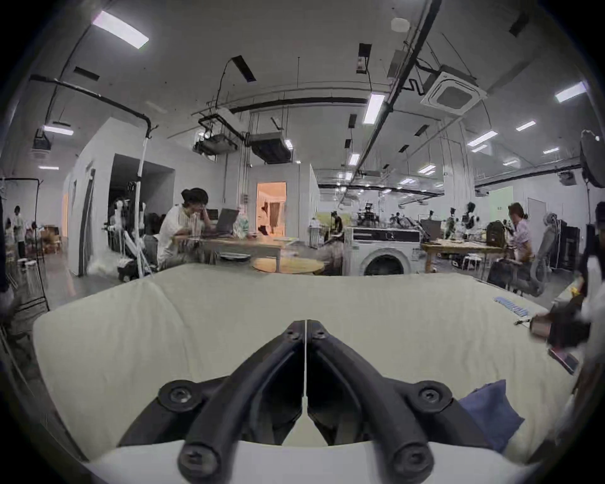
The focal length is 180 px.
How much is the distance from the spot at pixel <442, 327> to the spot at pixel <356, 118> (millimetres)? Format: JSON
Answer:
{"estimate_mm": 7733}
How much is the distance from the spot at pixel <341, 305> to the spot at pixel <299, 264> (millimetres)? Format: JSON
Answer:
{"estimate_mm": 1286}
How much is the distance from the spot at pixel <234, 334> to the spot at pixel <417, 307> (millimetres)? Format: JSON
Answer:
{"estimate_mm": 621}
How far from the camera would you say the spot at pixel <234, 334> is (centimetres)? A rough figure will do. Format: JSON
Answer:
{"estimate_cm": 41}
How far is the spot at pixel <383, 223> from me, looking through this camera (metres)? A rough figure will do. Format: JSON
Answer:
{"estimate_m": 2.49}
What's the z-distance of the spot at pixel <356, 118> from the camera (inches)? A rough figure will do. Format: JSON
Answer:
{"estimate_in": 230}
